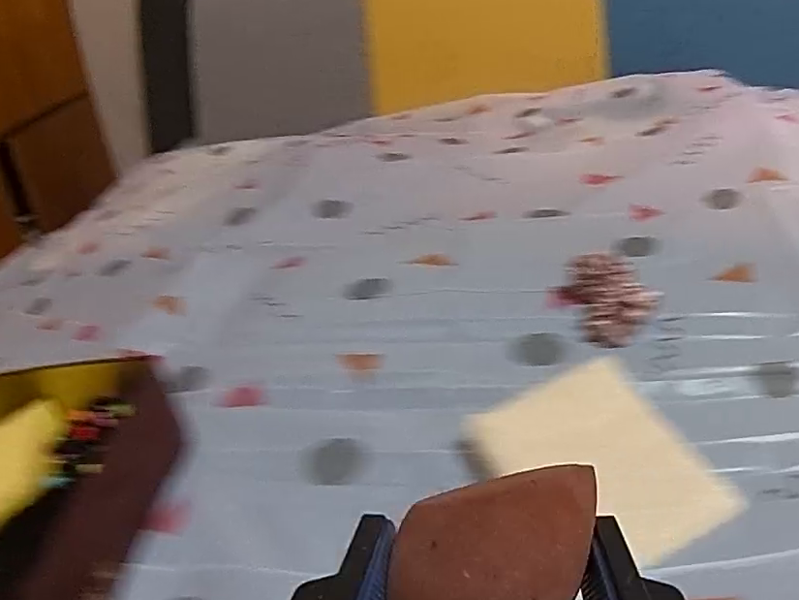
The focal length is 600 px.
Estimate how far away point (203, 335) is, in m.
0.398
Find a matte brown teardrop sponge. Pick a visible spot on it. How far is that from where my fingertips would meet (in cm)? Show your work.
Where the fingertips would meet: pixel (490, 538), depth ≈ 12.9 cm
Matte brown teardrop sponge: pixel (487, 569), depth ≈ 9.8 cm
Ahead = object depth - fingertip depth = 9.8 - 12.9 = -3.1 cm
Right of the fingertips ≈ -0.1 cm
Down from the fingertips ≈ -0.3 cm
Straight-line distance = sqrt(ahead^2 + right^2 + down^2) = sqrt((-3.1)^2 + (-0.1)^2 + (-0.3)^2) = 3.1 cm
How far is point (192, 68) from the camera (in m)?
0.935
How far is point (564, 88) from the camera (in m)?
0.816
